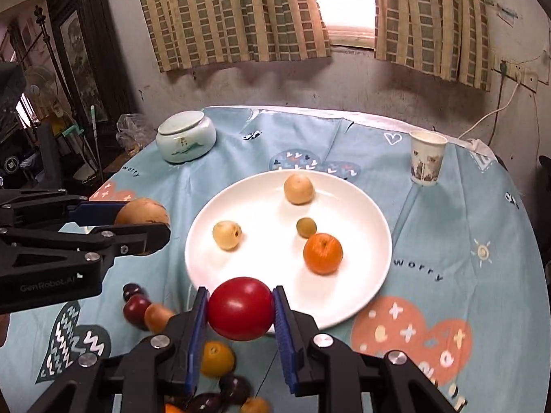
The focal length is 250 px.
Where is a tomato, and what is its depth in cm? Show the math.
Pixel: (240, 309)
Endpoints: (240, 276), (240, 341)
Apparent size = 341 − 276 = 65 px
Physical size ≈ 2.9 cm
Depth = focal length × physical size / apparent size = 250 × 2.9 / 65 = 11.2 cm
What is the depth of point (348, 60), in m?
0.762
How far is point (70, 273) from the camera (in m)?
0.081
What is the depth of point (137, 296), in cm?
27.6
